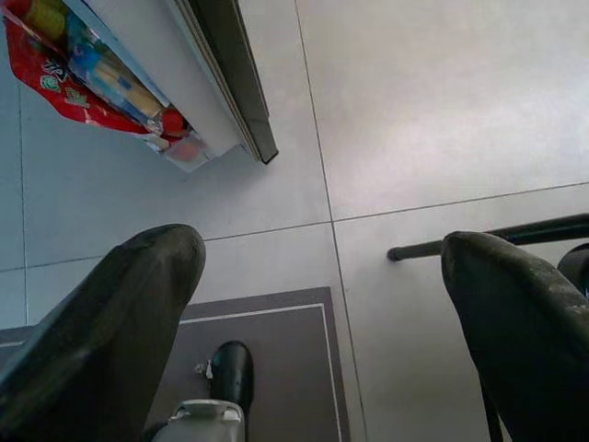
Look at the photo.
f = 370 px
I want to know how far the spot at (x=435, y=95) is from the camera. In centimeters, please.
68.3
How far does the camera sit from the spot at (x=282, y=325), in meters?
0.670
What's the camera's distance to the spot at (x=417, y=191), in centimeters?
66.5
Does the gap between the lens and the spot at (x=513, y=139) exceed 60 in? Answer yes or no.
No
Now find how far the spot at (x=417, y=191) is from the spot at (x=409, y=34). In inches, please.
11.8
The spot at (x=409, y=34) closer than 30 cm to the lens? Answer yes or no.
No
